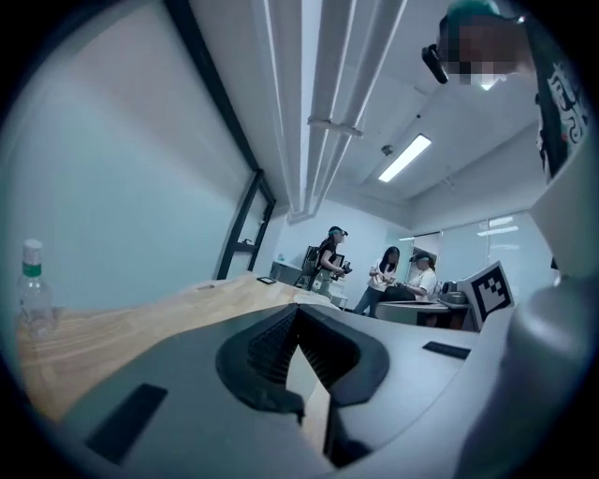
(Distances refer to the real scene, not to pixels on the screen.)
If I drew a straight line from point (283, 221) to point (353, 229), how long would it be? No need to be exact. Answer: About 197 cm.
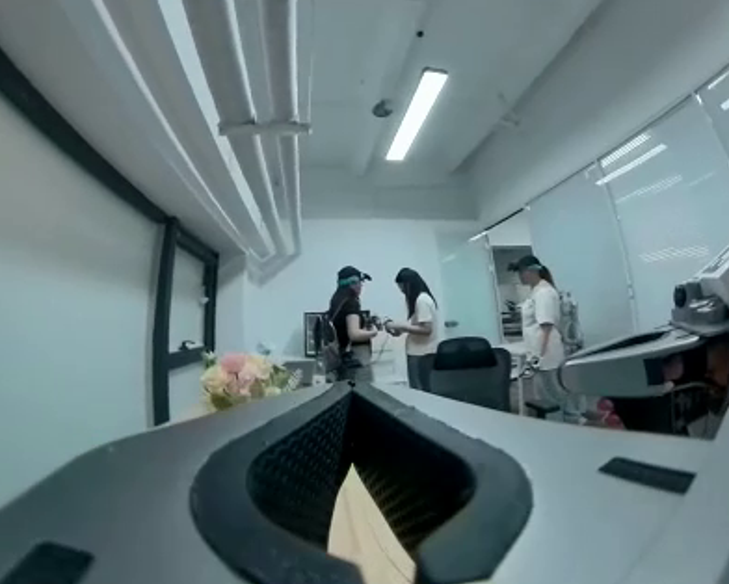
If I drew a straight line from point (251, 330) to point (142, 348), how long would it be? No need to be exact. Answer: About 193 cm.
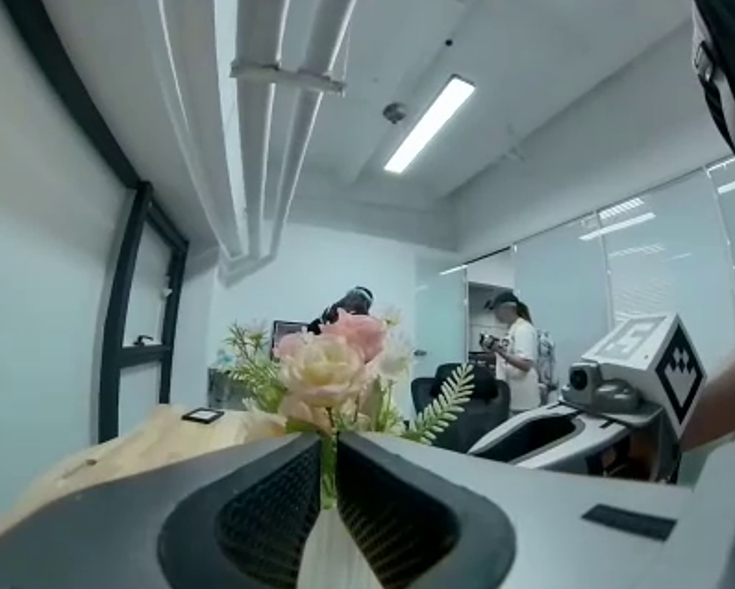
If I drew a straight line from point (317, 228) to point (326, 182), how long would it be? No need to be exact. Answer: About 73 cm.
